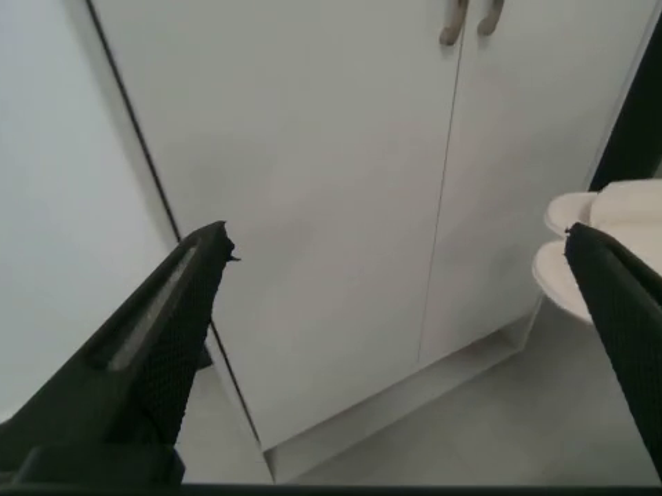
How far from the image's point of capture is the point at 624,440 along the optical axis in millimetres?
629

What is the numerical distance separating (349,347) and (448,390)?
0.35 m

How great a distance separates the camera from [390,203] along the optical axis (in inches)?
13.20

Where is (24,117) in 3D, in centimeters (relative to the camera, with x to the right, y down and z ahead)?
(-26.5, -11.3, 40.8)

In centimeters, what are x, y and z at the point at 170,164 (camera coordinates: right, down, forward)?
(-8.0, -4.1, 23.1)

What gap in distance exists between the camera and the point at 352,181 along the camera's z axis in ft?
0.99

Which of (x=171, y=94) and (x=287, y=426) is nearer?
(x=171, y=94)

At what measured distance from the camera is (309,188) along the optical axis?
286mm

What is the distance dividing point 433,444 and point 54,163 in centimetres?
58.2

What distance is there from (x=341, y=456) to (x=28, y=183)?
0.48m

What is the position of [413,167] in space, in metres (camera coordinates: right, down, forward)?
(0.059, -0.059, 0.326)

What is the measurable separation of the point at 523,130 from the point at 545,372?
0.50 m

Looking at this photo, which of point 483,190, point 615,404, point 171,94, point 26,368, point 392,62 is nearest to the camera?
point 171,94

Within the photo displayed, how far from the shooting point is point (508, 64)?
12.56 inches

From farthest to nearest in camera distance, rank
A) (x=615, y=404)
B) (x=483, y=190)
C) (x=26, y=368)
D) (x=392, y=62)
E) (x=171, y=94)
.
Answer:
(x=615, y=404)
(x=26, y=368)
(x=483, y=190)
(x=392, y=62)
(x=171, y=94)

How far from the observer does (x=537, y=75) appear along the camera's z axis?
341 mm

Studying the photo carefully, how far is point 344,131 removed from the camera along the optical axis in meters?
0.28

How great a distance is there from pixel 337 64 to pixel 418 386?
566mm

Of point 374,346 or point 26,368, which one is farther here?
point 26,368

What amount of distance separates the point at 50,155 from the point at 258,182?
0.28m

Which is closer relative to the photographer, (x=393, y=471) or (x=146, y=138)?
(x=146, y=138)

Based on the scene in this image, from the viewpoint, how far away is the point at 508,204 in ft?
1.38

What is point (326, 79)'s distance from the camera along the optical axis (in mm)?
250
